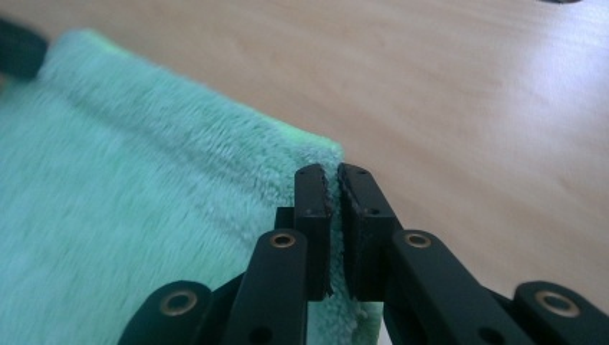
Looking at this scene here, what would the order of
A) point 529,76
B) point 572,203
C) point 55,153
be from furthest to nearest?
point 529,76, point 55,153, point 572,203

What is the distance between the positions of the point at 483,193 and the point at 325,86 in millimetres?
101

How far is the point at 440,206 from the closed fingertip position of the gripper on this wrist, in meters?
0.058

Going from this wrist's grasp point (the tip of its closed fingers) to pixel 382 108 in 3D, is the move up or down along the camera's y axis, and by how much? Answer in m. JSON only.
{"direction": "up", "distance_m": 0.044}

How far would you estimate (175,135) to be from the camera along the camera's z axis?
0.498 ft

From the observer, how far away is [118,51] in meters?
0.187

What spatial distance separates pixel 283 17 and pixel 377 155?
137 millimetres

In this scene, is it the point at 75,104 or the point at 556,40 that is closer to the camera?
the point at 75,104

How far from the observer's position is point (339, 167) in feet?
0.376

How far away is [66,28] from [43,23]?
0.068 ft

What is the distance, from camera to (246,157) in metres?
0.132

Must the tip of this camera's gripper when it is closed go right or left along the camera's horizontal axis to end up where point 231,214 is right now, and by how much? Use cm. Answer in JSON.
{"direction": "left", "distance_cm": 3.7}

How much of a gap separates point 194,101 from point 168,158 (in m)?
0.034

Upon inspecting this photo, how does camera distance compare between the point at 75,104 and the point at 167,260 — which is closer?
the point at 167,260

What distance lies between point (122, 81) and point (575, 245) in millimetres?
232

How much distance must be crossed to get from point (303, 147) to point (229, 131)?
0.036 metres

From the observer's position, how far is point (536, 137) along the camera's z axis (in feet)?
0.519

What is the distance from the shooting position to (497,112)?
16.8 cm

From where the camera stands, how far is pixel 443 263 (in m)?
0.062

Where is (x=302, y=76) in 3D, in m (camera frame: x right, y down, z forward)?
(-0.001, -0.058, 0.189)

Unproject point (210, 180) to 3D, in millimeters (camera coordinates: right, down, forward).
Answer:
(-40, 3, 134)

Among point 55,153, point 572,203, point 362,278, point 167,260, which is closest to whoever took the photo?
point 362,278

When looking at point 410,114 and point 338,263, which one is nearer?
point 338,263

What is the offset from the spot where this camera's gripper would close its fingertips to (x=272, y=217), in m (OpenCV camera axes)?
(-0.020, 0.008, 0.002)

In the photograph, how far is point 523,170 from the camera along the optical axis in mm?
147

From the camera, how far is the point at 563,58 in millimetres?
191

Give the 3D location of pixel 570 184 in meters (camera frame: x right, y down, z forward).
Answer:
(0.123, 0.005, 0.142)
